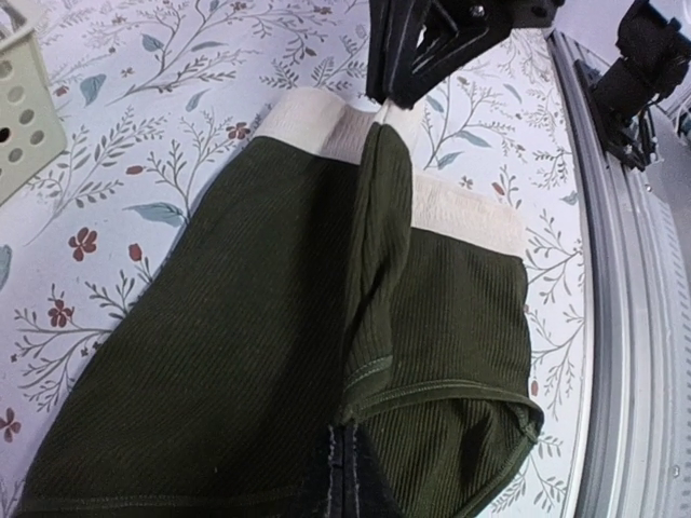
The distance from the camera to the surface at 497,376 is 16 cm.
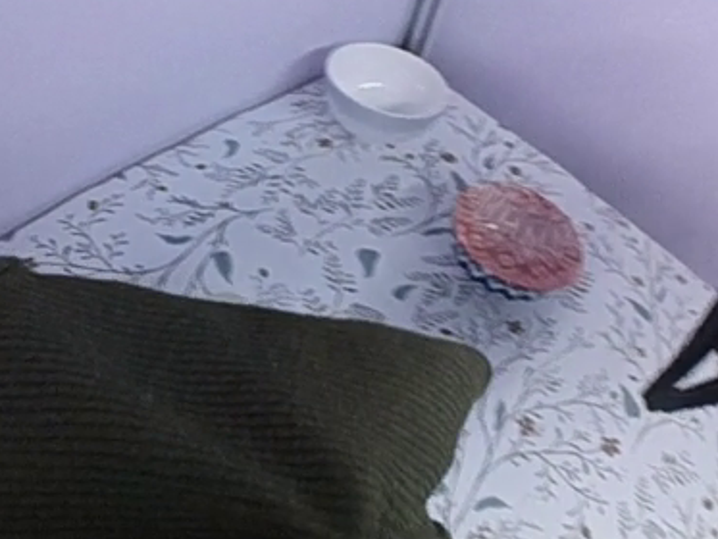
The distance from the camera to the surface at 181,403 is 9 cm.
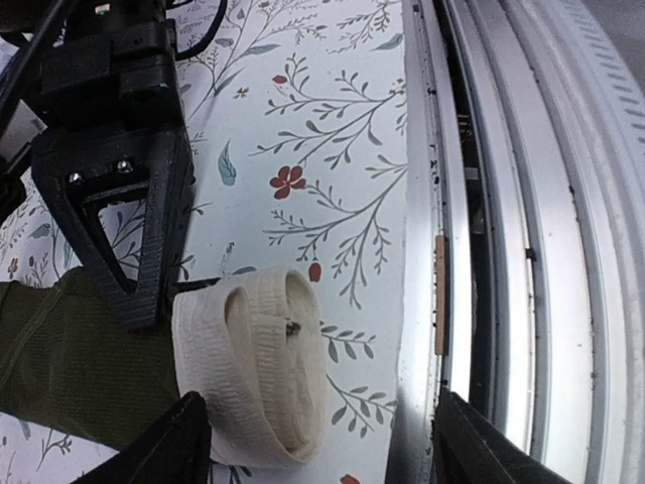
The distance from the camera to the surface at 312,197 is 16 cm.
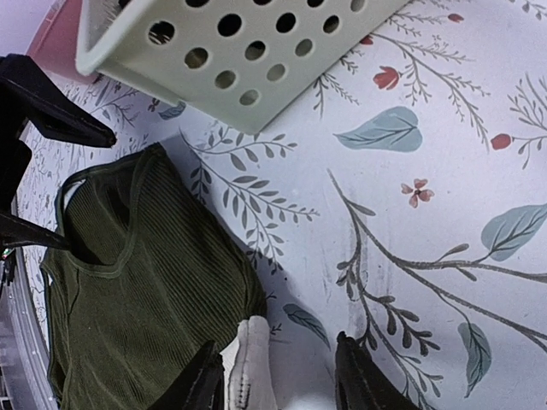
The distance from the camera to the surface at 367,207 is 10 cm.
